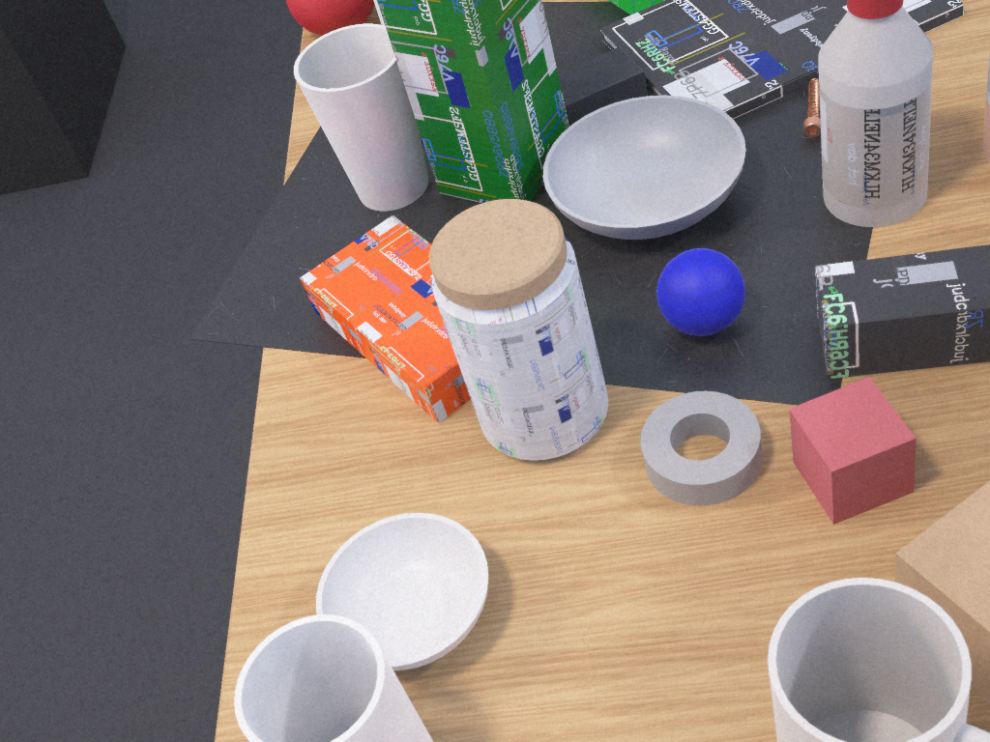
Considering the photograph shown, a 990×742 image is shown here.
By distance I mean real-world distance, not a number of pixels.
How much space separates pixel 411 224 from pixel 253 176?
1678 millimetres

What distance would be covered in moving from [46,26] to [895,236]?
217.2cm

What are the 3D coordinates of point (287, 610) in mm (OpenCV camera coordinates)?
(-112, 129, 687)

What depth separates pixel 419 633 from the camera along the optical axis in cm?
65.5

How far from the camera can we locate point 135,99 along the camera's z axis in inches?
108.72

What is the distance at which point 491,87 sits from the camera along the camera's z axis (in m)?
0.789

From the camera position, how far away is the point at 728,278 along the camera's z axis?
0.720 m

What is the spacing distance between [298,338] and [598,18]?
1.213 feet

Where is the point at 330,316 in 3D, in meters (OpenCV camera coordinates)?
(-0.105, -0.035, 0.812)

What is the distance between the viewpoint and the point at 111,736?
1707 mm

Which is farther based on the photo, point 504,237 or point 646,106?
point 646,106

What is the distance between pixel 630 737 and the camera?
597 mm

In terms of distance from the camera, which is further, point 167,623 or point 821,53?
point 167,623

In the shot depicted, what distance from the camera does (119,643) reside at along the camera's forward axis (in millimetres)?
1806

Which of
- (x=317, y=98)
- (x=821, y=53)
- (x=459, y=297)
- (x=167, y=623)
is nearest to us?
(x=459, y=297)

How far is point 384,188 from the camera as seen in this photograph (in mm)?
877

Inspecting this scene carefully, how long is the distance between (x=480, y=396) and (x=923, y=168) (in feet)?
1.004
